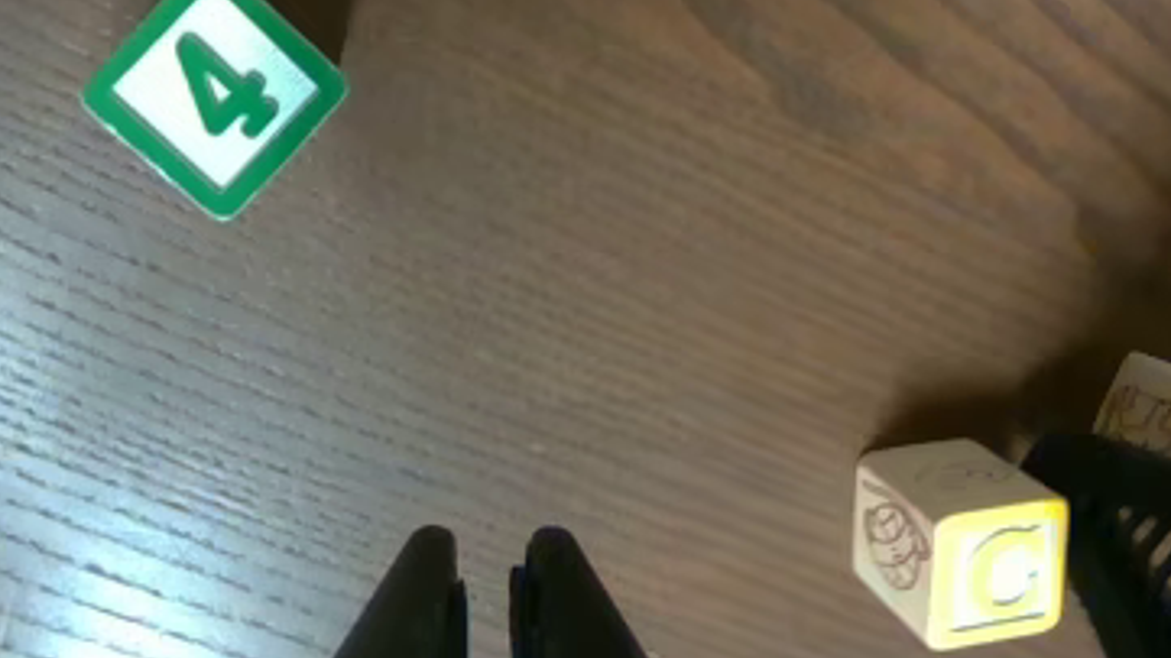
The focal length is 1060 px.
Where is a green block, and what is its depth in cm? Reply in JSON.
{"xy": [218, 89], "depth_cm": 16.1}
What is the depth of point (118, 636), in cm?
20.7
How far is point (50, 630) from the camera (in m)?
0.204
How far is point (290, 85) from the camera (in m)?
0.163
